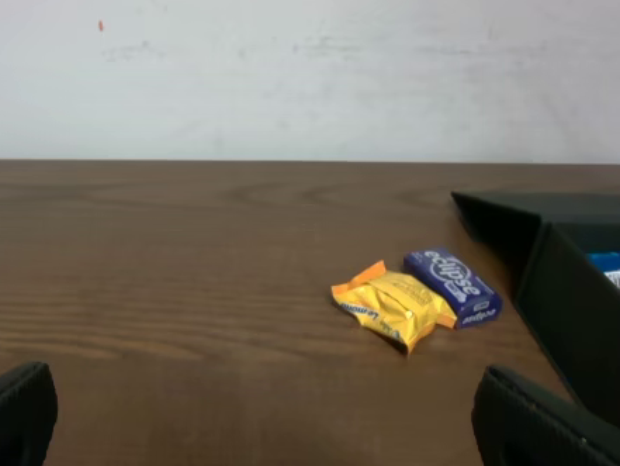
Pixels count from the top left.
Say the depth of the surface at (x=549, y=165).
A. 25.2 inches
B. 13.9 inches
A
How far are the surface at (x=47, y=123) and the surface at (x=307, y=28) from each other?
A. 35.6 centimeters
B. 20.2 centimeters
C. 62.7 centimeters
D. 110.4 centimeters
A
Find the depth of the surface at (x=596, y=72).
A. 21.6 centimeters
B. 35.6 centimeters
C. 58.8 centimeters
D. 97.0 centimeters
C
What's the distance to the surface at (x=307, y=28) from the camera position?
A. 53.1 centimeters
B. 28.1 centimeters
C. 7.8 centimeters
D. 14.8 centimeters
A
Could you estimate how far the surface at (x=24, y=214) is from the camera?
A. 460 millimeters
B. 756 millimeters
A
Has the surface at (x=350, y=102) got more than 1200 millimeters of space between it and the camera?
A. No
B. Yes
A
